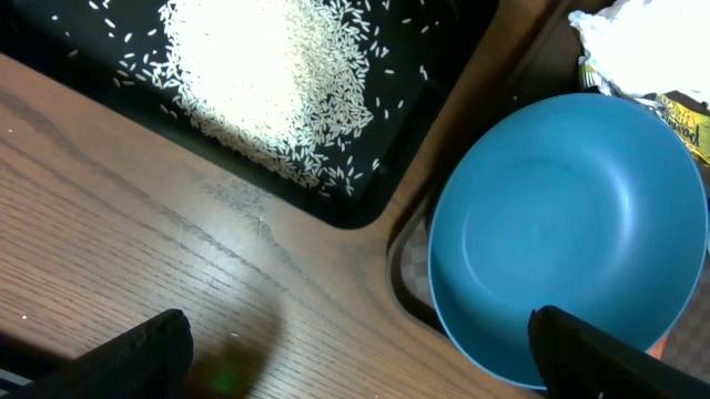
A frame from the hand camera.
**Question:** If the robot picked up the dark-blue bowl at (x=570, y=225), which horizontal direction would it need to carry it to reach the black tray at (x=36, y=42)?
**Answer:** Left

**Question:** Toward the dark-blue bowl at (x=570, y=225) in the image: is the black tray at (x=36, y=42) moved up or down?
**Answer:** Down

